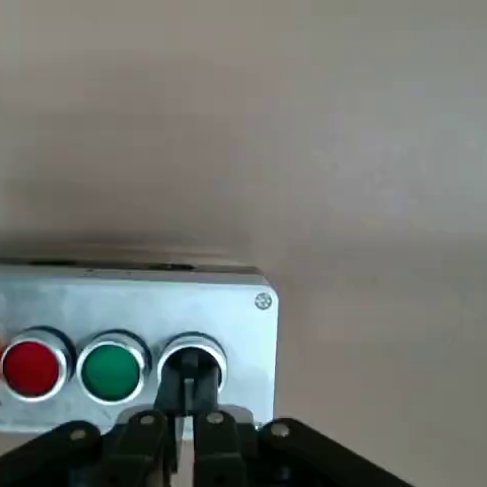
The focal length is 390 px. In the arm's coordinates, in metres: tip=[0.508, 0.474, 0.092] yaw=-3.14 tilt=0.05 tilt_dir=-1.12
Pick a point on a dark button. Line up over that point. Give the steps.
Dark button: at (191, 363)
Spot straight below the gripper: (204, 327)
Gap right in the picture ≈ -0.001 m
Gap up in the picture ≈ 0.008 m (as if seen from straight overhead; perspective puts the point's pixel below the landing spot)
Picture right, in the arm's axes = (cos(yaw), sin(yaw)) = (cos(-3.14), sin(-3.14)) = (-1.000, -0.002)
Picture up, in the arm's axes = (-sin(yaw), cos(yaw)) = (0.002, -1.000)
Move = gap right * picture right + gap up * picture up = -0.001 * (-1.000, -0.002) + 0.008 * (0.002, -1.000) = (0.001, -0.008) m
Goal = tip + move = (0.508, 0.474) + (0.001, -0.008) = (0.509, 0.466) m
Length of the move = sqrt(0.001^2 + (-0.008)^2) = 0.008 m
Lined up before moving (within 0.02 m)? 0.008 < 0.02, so yes
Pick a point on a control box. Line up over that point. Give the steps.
Control box: at (83, 350)
Spot straight below the gripper: (204, 327)
Gap right in the picture ≈ -0.044 m
Gap up in the picture ≈ 0.012 m (as if seen from straight overhead; perspective puts the point's pixel below the landing spot)
Picture right, in the arm's axes = (cos(yaw), sin(yaw)) = (cos(-3.14), sin(-3.14)) = (-1.000, -0.002)
Picture up, in the arm's axes = (-sin(yaw), cos(yaw)) = (0.002, -1.000)
Move = gap right * picture right + gap up * picture up = -0.044 * (-1.000, -0.002) + 0.012 * (0.002, -1.000) = (0.044, -0.012) m
Goal = tip + move = (0.508, 0.474) + (0.044, -0.012) = (0.552, 0.462) m
Length of the move = sqrt(0.044^2 + (-0.012)^2) = 0.046 m
Lined up before moving (within 0.02 m)? 0.046 >= 0.02, so no
